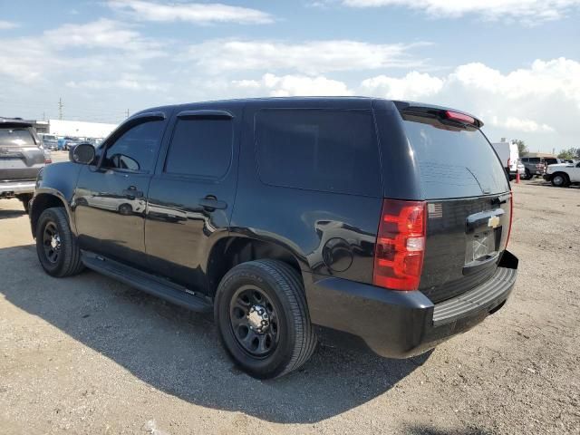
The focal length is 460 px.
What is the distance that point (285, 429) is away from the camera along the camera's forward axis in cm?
264

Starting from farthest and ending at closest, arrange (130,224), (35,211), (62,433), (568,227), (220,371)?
(568,227) → (35,211) → (130,224) → (220,371) → (62,433)

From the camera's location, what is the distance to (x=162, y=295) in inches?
144

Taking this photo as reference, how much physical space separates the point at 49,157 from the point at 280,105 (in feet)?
23.6

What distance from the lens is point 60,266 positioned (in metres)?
4.88

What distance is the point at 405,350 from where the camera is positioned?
101 inches

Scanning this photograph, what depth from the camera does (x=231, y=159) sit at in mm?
3316

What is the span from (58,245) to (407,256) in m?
4.01

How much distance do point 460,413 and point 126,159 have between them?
3.41 meters

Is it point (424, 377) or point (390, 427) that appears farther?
point (424, 377)

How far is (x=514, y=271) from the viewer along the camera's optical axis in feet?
11.9

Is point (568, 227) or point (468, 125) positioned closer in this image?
point (468, 125)

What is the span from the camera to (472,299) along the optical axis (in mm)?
2977

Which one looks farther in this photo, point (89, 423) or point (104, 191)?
point (104, 191)

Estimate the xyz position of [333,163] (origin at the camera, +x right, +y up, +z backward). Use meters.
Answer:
(0.27, 0.33, -2.76)

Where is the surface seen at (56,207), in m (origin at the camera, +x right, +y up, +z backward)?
(-2.68, 0.12, -5.24)

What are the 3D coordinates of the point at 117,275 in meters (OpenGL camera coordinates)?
(-1.56, -0.52, -4.12)

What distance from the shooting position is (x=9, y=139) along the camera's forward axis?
824 centimetres

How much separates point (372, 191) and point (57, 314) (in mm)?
3116

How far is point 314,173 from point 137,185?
1.85 meters

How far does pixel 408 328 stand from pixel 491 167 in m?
1.62

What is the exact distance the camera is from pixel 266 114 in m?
3.20

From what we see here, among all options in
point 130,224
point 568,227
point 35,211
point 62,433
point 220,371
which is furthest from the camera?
point 568,227
